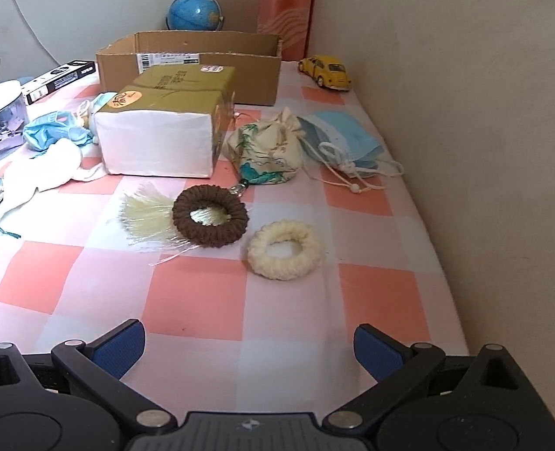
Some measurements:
Input: From the camera, how far is point x=52, y=166? Answer in inches. A rough figure will do.
Output: approximately 8 inches
Input: Point x=309, y=131 vs point x=505, y=266: is the first one farther from the camera? Answer yes or no.
Output: yes
Input: Give me the range from the camera to point x=263, y=11. Answer in inches. A rough figure will do.
Output: approximately 32 inches
Input: In this picture, how far from the camera is point x=63, y=37? Answer in inches. A rough figure will do.
Output: approximately 42 inches
Input: Give me the range from the camera to point x=518, y=220. Answer in inches. A rough figure will do.
Output: approximately 6 inches
